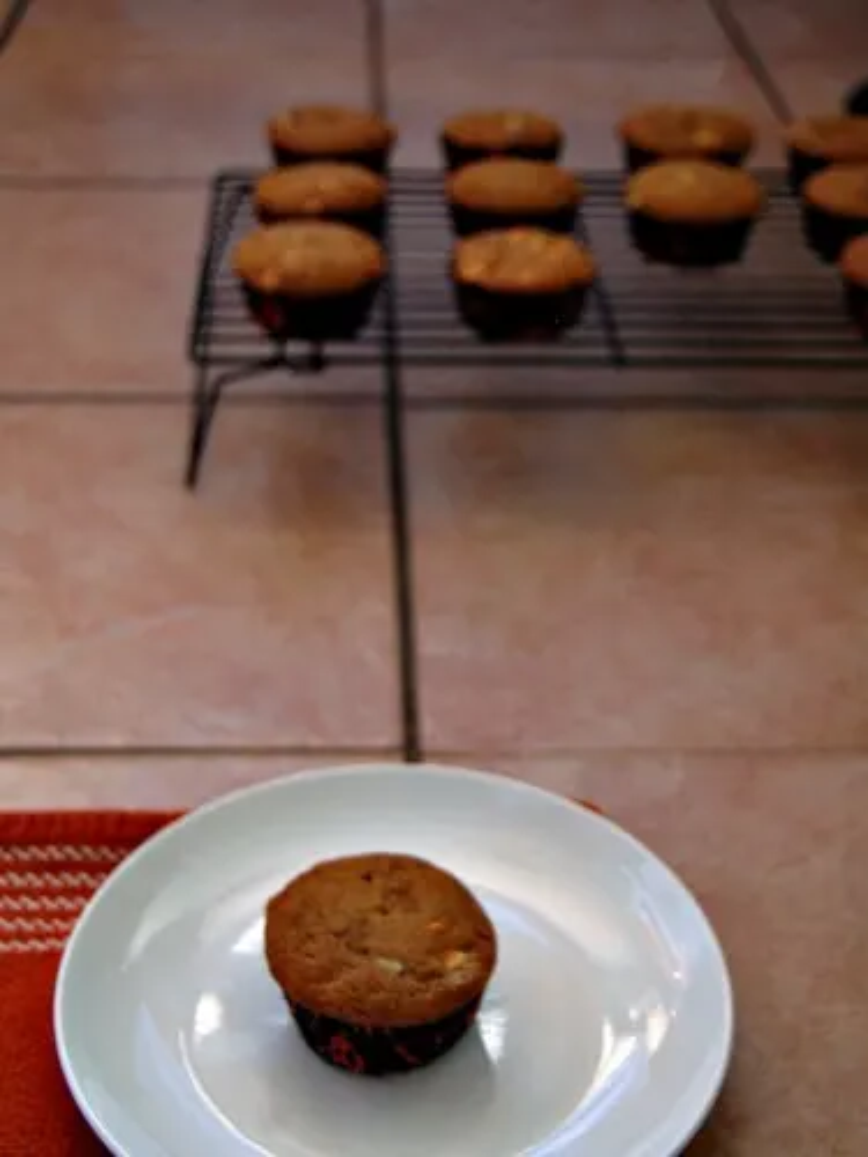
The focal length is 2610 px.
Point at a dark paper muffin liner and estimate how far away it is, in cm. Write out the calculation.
Pixel: (380, 1042)
Edge pixels: (306, 1042), (459, 1040)
Size in pixels = √((459 − 306)² + (1042 − 1040)²) = 153 px
True size ≈ 4.8 cm
Distance from the camera = focal length × true size / size in pixels = 2610 × 4.8 / 153 = 81.9 cm
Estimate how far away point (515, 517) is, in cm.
121.0
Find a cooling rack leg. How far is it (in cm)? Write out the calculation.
Pixel: (200, 429)
Edge pixels: (190, 489), (207, 371)
Size in pixels = √((207 − 190)² + (489 − 371)²) = 119 px
True size ≈ 5.8 cm
Distance from the camera = focal length × true size / size in pixels = 2610 × 5.8 / 119 = 127.2 cm
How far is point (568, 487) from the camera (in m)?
1.239
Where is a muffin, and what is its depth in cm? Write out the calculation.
Pixel: (380, 961)
Edge pixels: (271, 898), (475, 1014)
Size in pixels = √((475 − 271)² + (1014 − 898)²) = 235 px
True size ≈ 7.3 cm
Distance from the camera = focal length × true size / size in pixels = 2610 × 7.3 / 235 = 81.1 cm
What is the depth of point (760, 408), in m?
1.324
